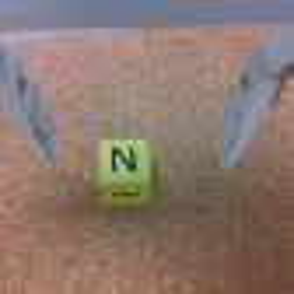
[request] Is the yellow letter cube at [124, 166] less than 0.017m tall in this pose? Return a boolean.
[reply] False
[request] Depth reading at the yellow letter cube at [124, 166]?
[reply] 0.245m.
